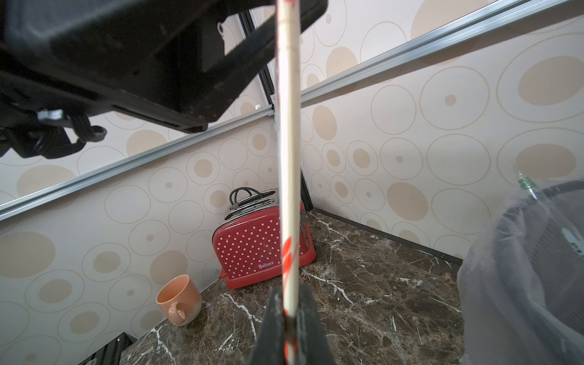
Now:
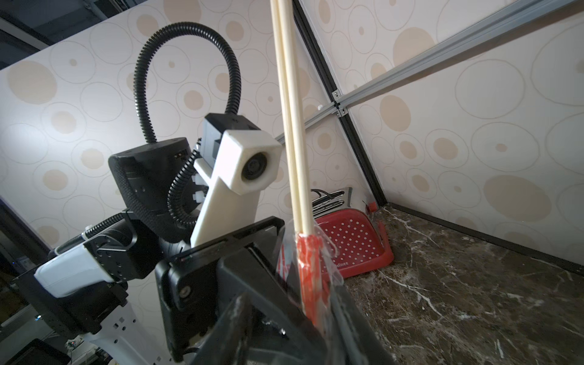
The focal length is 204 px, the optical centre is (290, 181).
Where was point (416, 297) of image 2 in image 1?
[333, 289]
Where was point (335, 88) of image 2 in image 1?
[273, 92]
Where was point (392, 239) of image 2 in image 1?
[315, 239]
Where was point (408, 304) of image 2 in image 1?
[326, 297]
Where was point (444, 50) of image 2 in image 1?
[365, 69]
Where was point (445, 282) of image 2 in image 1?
[356, 273]
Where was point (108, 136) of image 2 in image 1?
out of view
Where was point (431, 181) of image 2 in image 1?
[350, 187]
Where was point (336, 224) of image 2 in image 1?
[264, 221]
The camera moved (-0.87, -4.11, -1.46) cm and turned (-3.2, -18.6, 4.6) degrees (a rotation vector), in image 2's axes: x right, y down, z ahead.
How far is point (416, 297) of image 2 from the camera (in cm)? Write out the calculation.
In image 1: (333, 289)
Lens distortion: small, but non-square pixels can throw off triangulation
Estimated depth ≈ 45.9 cm
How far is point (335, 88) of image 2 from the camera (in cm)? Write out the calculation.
In image 1: (273, 92)
Lens distortion: small, but non-square pixels can throw off triangulation
Estimated depth ≈ 74.2 cm
